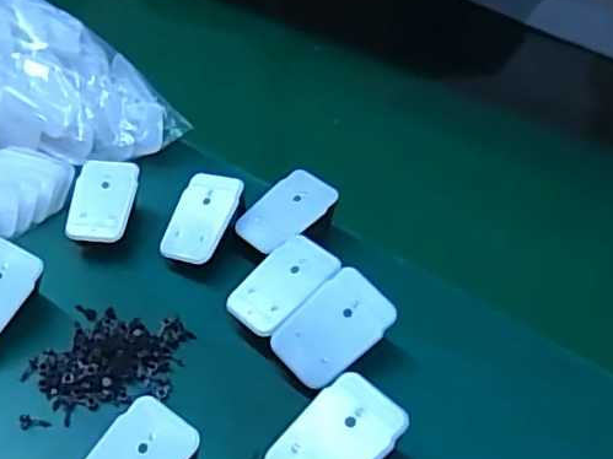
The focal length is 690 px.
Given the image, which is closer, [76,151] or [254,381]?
[254,381]

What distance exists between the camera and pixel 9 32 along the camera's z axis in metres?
0.555

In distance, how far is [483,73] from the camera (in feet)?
3.021

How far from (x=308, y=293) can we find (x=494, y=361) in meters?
0.123

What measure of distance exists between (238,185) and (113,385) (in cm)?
16.7

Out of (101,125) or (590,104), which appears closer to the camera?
(101,125)

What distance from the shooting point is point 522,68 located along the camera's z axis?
0.900 m

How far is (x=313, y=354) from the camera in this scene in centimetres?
40.1

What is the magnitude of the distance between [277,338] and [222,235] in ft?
0.349

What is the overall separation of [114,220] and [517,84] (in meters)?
0.616

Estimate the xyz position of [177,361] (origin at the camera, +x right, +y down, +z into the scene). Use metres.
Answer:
(-0.081, 0.083, 0.421)

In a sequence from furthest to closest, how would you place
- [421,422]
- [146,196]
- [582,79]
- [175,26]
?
[175,26], [582,79], [146,196], [421,422]

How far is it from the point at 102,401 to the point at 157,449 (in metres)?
0.075

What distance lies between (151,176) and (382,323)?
0.252m

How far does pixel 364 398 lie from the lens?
0.359m

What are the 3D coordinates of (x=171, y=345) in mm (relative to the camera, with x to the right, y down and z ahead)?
(-86, 74, 427)

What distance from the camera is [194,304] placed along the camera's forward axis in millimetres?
451

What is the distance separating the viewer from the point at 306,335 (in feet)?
1.330

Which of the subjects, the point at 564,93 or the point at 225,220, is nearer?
the point at 225,220

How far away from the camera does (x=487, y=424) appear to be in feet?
1.317

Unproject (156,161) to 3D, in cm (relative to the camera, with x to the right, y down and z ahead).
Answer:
(-12.6, -5.7, 57.1)

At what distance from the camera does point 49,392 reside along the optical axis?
393 millimetres

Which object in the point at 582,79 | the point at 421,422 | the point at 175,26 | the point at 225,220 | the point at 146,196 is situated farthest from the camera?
the point at 175,26
